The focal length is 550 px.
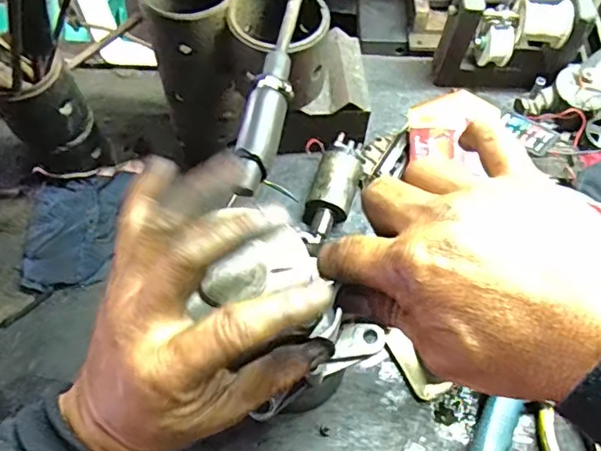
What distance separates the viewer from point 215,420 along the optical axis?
0.879 feet

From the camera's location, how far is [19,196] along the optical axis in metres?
0.658

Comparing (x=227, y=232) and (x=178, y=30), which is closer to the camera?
(x=227, y=232)

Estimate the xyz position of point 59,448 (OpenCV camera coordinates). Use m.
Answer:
(-0.120, 0.112, 0.278)

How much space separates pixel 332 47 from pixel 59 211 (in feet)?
1.197

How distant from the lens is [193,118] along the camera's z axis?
0.605 m

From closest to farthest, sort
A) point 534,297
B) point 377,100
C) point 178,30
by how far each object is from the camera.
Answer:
point 534,297, point 178,30, point 377,100

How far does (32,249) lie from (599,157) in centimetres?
66.5

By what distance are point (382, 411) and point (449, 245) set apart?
1.289 ft

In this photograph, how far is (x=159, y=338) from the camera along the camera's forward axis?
24.2cm

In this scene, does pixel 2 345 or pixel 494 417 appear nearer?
pixel 494 417

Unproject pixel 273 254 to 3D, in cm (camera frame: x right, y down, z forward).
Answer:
(-1.4, 1.5, 28.3)

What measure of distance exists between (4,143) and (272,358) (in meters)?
0.567

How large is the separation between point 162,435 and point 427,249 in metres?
0.149

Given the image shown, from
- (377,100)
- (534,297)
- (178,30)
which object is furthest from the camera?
(377,100)

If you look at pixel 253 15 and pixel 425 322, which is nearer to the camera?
pixel 425 322

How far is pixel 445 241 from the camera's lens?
217 millimetres

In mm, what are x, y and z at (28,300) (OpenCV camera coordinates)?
(-291, 82, 603)

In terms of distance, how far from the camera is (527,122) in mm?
684

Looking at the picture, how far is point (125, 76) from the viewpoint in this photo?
2.446 ft

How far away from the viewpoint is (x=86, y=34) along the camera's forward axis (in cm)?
67.9

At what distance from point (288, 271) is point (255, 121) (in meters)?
0.178

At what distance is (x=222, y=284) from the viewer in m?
0.279
